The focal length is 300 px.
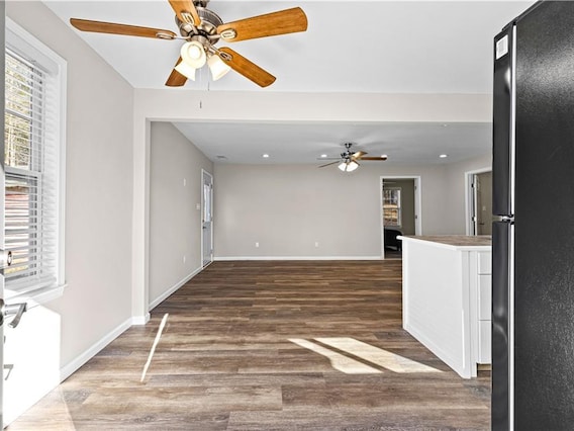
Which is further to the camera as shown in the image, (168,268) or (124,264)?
(168,268)

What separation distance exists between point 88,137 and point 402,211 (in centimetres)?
956

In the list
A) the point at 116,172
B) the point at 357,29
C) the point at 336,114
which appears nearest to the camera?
the point at 357,29

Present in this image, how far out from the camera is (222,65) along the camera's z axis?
1.78m

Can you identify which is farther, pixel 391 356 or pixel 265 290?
pixel 265 290

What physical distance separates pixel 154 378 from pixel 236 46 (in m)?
2.55

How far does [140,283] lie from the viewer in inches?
120

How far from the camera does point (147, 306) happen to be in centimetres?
311

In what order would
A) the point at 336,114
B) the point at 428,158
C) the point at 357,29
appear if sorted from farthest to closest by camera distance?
1. the point at 428,158
2. the point at 336,114
3. the point at 357,29

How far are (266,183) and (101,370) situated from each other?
5.85 metres

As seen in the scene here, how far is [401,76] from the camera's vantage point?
2945 mm

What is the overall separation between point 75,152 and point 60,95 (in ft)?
1.24

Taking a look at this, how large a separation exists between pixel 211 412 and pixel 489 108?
12.7 ft

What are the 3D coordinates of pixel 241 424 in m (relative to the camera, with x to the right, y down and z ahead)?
(-0.25, 1.13, 1.63)

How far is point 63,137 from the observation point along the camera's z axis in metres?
1.97

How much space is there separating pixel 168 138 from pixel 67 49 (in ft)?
6.57

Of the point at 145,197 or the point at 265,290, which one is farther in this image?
the point at 265,290

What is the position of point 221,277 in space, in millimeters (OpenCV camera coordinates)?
(-1176, 1114, 5369)

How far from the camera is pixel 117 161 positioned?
8.86 ft

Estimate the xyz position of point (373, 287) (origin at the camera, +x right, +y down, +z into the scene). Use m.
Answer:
(1.31, 1.11, 4.69)

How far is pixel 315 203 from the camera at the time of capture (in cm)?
770

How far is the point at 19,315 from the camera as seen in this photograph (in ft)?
2.29

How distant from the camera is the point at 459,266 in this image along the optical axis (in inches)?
86.0
